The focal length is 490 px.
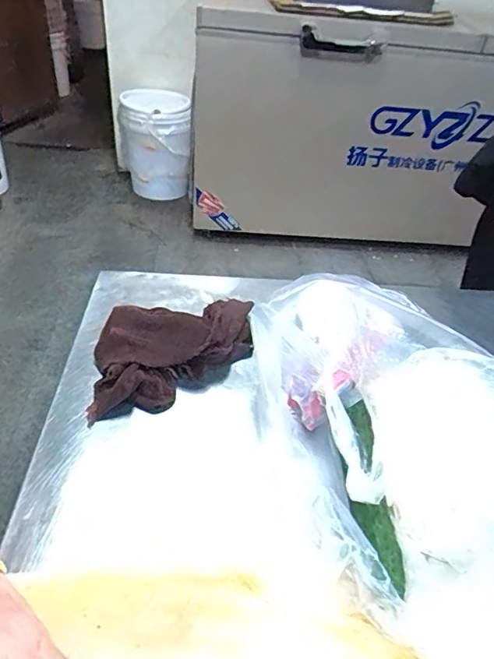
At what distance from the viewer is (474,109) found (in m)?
1.754

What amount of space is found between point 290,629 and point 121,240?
6.594ft

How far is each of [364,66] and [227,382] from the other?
145.5 cm

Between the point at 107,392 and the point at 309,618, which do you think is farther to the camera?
the point at 107,392

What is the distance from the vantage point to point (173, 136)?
6.849 feet

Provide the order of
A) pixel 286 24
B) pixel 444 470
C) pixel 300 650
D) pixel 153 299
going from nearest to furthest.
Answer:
pixel 300 650 < pixel 444 470 < pixel 153 299 < pixel 286 24

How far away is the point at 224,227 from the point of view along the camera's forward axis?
2.051m

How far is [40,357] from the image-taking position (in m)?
1.533

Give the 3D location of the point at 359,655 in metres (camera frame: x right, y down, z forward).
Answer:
(0.063, 0.183, 0.274)

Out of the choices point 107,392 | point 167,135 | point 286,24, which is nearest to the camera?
point 107,392

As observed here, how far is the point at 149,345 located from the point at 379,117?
1.656 metres

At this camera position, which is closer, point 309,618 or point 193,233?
point 309,618

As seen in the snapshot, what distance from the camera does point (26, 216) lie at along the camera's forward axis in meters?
2.102

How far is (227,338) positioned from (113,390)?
0.376ft

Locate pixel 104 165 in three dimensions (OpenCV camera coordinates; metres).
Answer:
(-0.732, -0.839, 2.501)

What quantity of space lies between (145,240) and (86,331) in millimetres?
1707

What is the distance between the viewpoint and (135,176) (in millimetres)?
2298

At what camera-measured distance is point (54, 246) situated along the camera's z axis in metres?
2.047

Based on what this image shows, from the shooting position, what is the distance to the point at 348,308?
15.66 inches

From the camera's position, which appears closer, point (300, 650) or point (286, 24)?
point (300, 650)

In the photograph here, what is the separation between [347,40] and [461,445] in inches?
59.53

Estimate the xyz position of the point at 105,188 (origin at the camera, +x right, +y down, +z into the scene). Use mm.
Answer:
(-688, -688, 2378)

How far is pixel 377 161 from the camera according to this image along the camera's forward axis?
1843 mm
